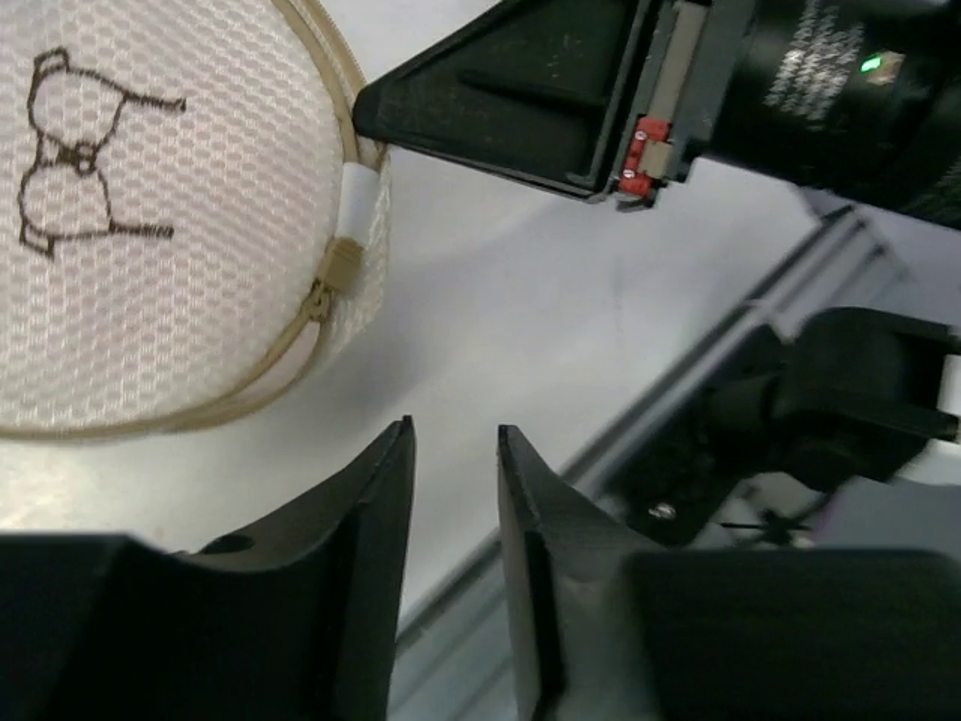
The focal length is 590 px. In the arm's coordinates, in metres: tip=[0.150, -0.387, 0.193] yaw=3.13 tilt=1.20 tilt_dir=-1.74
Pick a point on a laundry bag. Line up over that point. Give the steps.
Laundry bag: at (195, 199)
Spot straight below the gripper: (337, 485)
Error right in the picture ~ -0.070 m
Error up in the picture ~ 0.063 m
Picture right, in the arm's axes = (cos(yaw), sin(yaw)) = (cos(3.13), sin(3.13)) = (-1.000, 0.012)
Picture up, in the arm's axes = (-sin(yaw), cos(yaw)) = (-0.012, -1.000)
Move = error right * picture right + error up * picture up = -0.070 * (-1.000, 0.012) + 0.063 * (-0.012, -1.000) = (0.069, -0.064) m
New position = tip + move = (0.150, -0.387) + (0.069, -0.064) = (0.219, -0.451) m
Length of the move = sqrt(0.069**2 + (-0.064)**2) = 0.094 m
Already lined up (within 0.02 m)? 0.094 >= 0.02, so no
